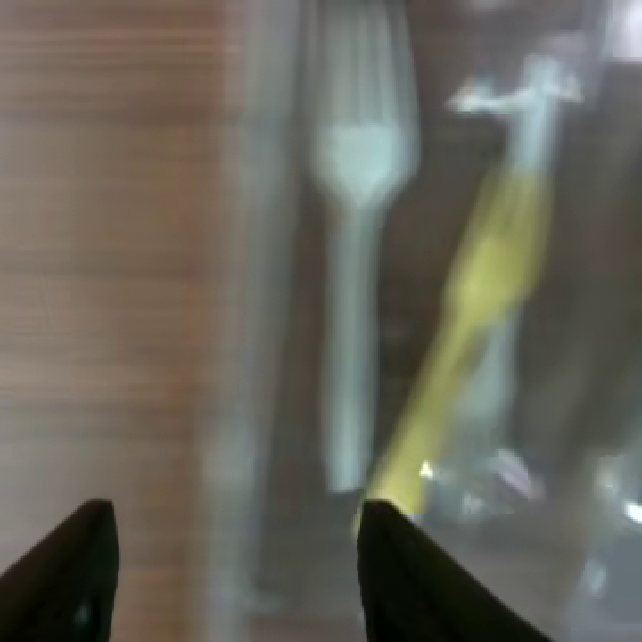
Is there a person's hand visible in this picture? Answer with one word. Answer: No
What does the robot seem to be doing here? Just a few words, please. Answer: Reaching for plastic cutlery
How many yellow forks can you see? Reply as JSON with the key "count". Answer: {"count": 1}
Which way is the white fork at 355,268, left or right of the gripper jaws? Answer: right
